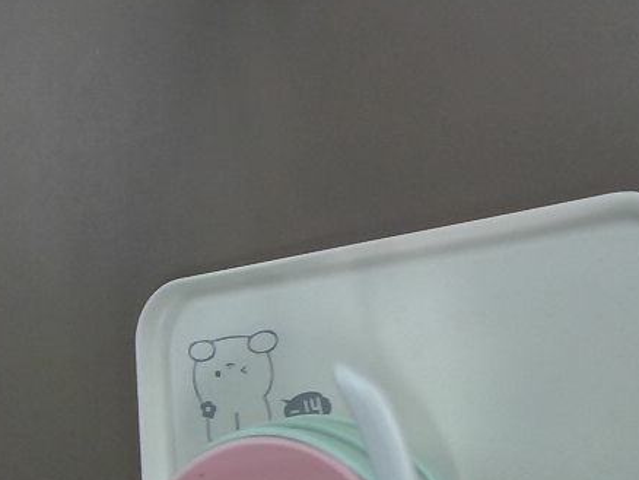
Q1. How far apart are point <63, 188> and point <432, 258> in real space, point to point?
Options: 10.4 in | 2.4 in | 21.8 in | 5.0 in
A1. 10.4 in

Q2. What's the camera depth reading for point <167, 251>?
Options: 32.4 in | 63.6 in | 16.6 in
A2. 16.6 in

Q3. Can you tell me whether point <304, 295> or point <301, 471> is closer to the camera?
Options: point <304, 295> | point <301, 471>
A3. point <301, 471>

